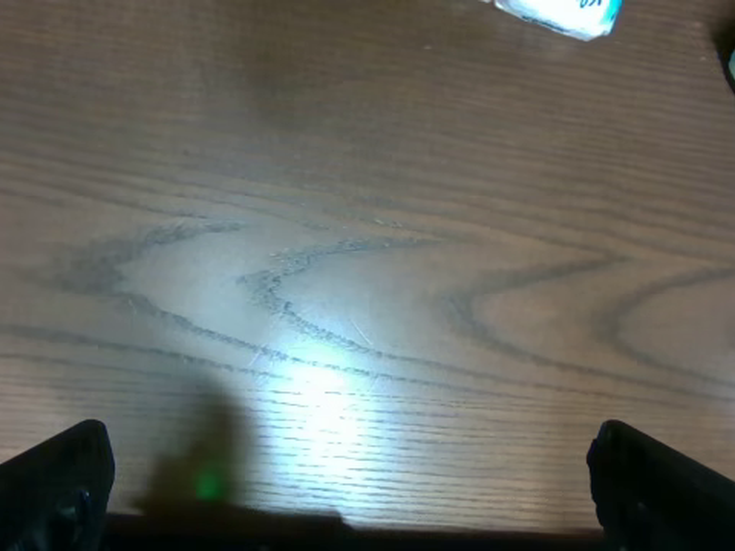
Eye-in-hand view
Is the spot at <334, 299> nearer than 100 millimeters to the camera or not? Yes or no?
no
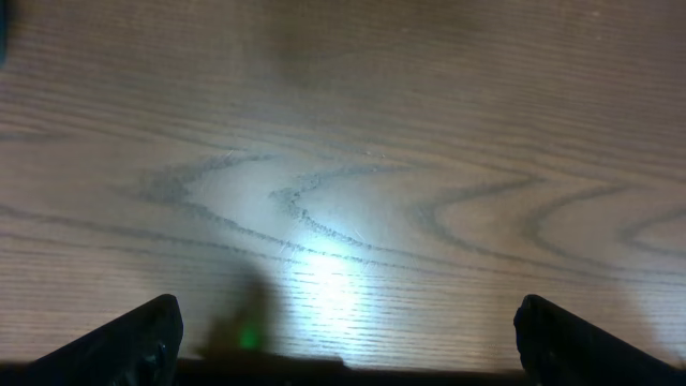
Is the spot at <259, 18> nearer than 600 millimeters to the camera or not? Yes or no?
yes
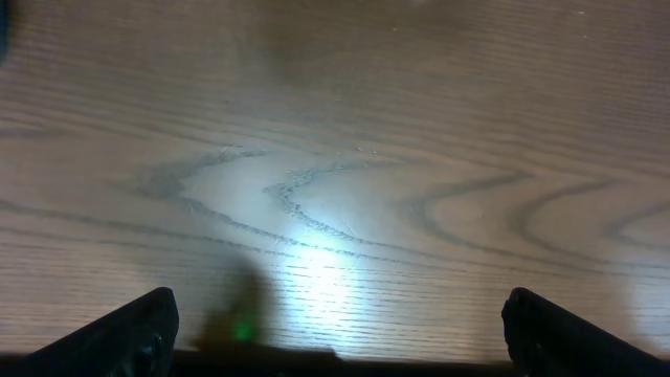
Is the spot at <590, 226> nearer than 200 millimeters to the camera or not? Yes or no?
no
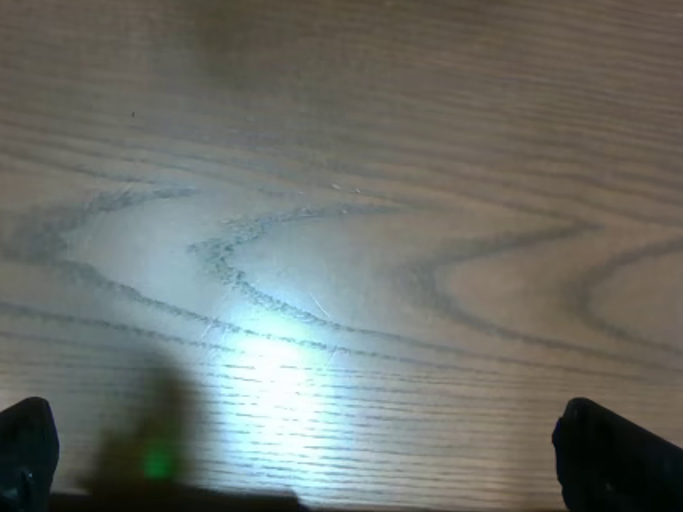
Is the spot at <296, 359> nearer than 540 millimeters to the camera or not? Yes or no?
yes
